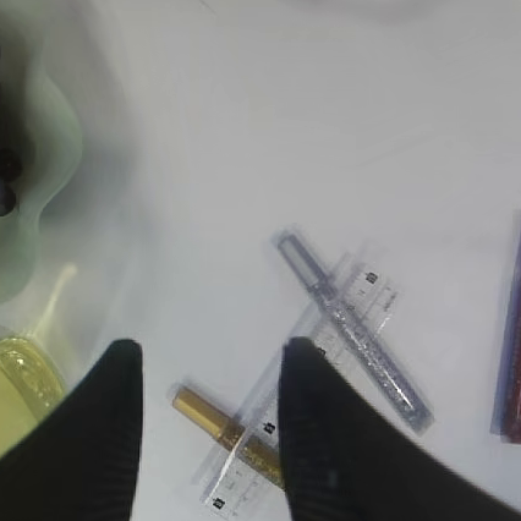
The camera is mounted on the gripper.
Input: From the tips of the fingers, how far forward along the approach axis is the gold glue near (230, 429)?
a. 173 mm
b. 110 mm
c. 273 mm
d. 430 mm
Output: a.
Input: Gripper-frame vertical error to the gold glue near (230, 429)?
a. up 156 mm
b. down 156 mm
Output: b.
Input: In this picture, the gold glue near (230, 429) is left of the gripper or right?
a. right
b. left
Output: a.
